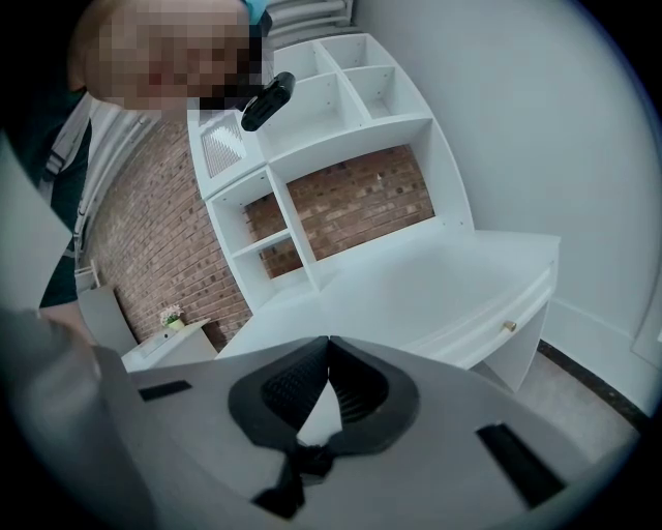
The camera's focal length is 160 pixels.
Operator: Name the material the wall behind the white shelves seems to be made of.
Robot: Brick
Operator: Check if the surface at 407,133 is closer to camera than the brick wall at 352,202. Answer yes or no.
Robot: yes
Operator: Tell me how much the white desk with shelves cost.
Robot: I can't tell what the desk cost from a photo.
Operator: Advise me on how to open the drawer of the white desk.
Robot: Grip its small knob and pull it straight out slowly and gently.
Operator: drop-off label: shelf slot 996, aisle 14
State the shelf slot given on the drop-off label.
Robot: Shelf slot 996
